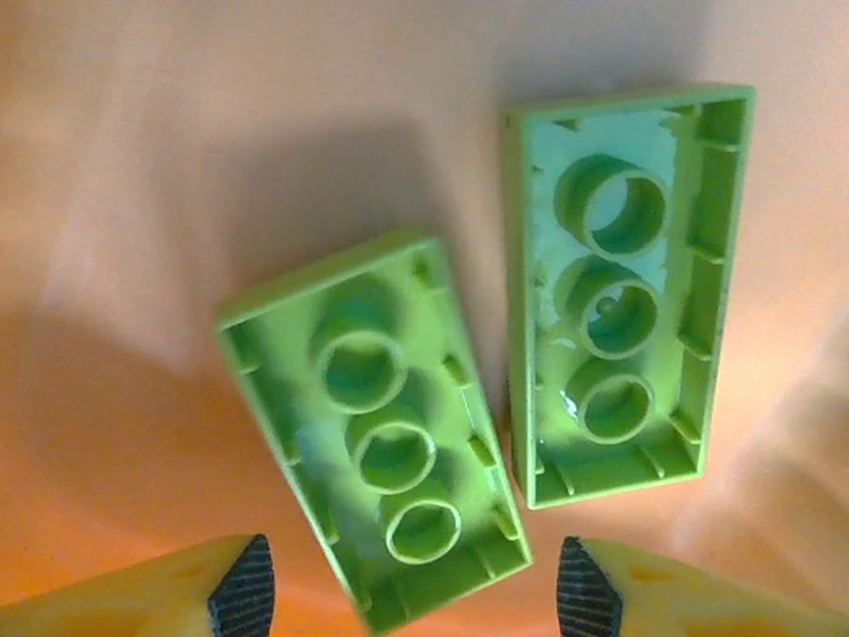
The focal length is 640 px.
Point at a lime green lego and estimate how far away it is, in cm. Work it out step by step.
Position in the image: (622, 185)
Edges: (511, 299), (725, 294)
Size in the image = √((725 - 511)² + (299 - 294)²) = 214 px
Actual size ≈ 3.2 cm
Distance = focal length · actual size / size in the image = 640 · 3.2 / 214 = 9.6 cm
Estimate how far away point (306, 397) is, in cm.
9.4
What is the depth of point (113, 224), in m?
0.091
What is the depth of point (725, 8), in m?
0.090
